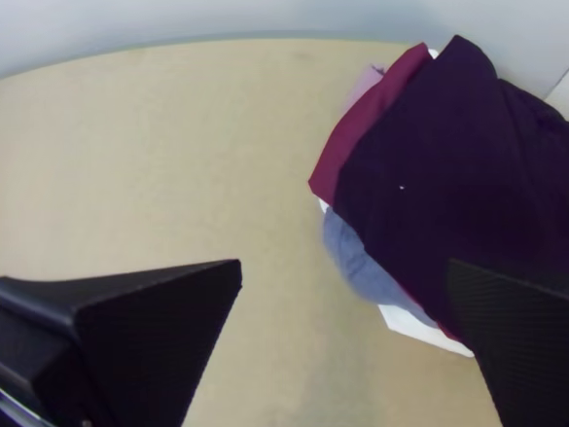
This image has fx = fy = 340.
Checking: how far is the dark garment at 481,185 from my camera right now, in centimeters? About 20.4 cm.
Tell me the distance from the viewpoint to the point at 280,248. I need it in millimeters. 387 mm or so.
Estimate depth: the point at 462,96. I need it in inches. Close to 8.5 in.
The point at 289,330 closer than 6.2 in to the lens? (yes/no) No.
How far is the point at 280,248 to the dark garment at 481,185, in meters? Roughly 0.239 m.
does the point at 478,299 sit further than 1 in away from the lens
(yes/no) Yes.
